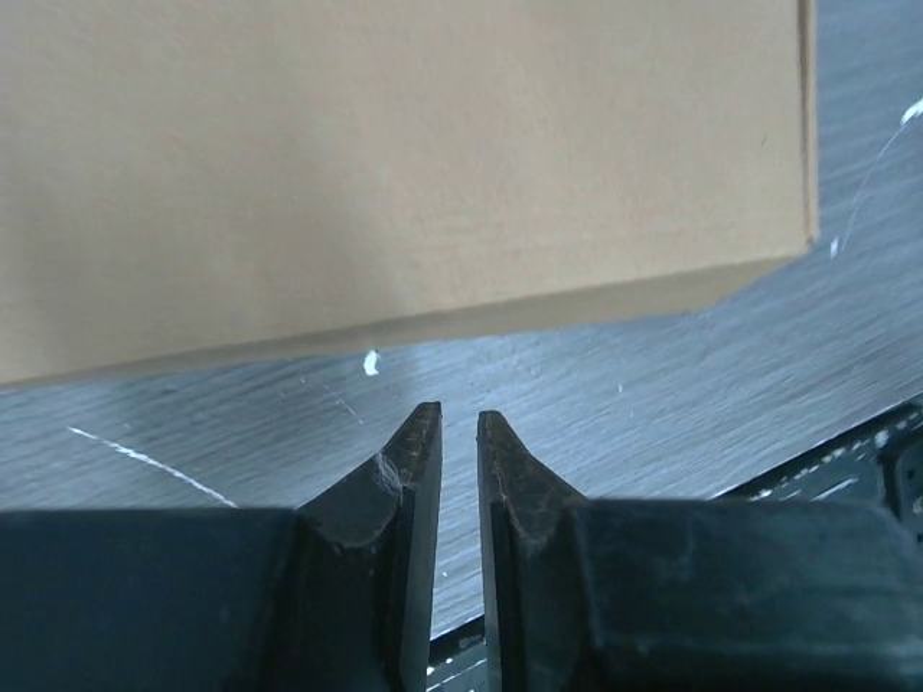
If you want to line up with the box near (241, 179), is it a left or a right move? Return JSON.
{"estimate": "left"}
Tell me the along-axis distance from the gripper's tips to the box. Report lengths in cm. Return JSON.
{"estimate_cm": 2.9}
